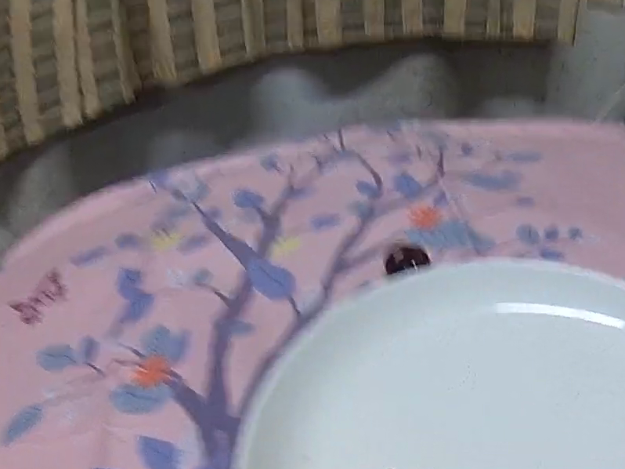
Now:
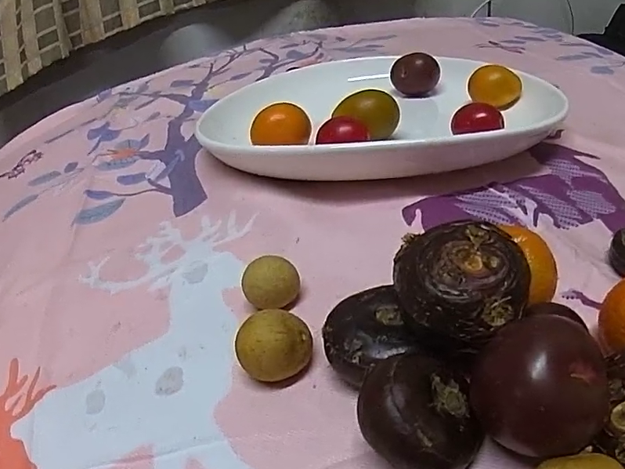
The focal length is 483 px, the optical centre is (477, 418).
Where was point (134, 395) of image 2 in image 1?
out of view
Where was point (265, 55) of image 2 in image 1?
[364, 173]
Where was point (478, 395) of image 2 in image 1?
out of view
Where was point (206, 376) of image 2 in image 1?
out of view
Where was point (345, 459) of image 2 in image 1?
out of view
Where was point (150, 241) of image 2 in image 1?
out of view
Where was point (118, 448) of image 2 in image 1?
out of view
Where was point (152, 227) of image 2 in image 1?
out of view
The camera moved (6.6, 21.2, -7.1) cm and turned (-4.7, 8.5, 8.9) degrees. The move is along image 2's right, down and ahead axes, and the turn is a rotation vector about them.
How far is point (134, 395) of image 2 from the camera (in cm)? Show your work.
Match in image 1: out of view, so can't triangulate
Estimated depth ≈ 14.8 cm
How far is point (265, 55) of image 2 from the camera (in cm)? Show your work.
Match in image 1: (364, 173)
Lens distortion: too large to triangulate
Estimated depth ≈ 42.2 cm
